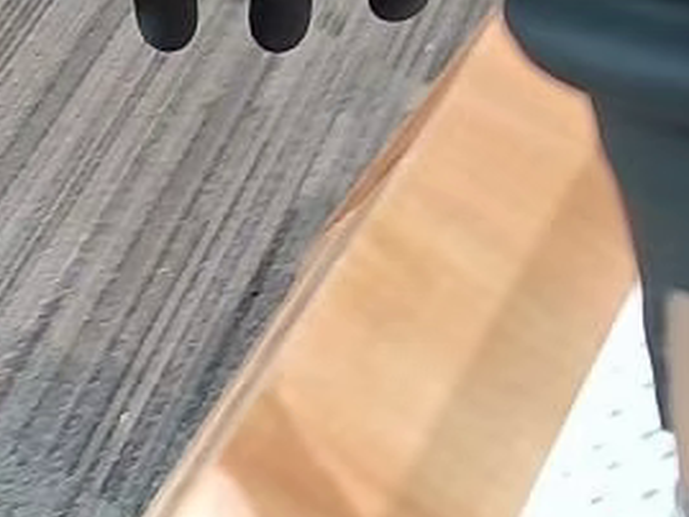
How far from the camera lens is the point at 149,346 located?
0.652 metres

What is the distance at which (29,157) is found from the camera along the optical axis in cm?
68.2

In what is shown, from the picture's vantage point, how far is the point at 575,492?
0.571 feet

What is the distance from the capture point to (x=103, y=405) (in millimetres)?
626

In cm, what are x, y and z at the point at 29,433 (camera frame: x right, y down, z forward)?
(-24.6, 13.8, 60.4)

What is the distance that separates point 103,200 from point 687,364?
66.4 cm

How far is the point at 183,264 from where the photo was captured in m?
0.683

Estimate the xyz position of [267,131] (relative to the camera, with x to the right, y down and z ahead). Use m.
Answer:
(-0.073, -0.121, 0.746)

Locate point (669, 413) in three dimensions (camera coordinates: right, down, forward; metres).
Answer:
(0.029, 0.014, 0.077)

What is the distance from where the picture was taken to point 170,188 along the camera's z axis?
705 mm

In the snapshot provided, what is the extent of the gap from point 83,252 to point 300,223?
7.71 inches

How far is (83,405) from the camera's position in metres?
0.622

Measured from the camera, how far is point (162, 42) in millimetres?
176

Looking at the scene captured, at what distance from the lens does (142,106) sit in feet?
2.376

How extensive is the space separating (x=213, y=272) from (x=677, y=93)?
25.50 inches
